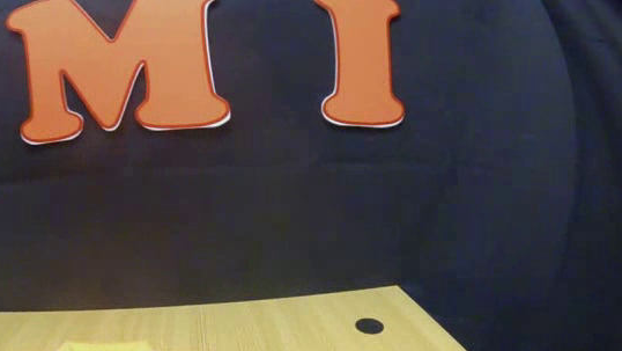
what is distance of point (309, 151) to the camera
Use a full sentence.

The distance from the camera to point (309, 151) is 63cm.

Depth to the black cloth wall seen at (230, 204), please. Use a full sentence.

The distance from the camera to the black cloth wall seen at (230, 204) is 62cm.

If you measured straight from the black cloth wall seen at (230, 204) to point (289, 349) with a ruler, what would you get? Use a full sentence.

Point (289, 349) lies at a distance from the black cloth wall seen at (230, 204) of about 29cm.

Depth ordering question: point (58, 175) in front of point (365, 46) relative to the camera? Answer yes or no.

yes

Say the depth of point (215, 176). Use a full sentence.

The z-distance from the camera to point (215, 176) is 60cm.

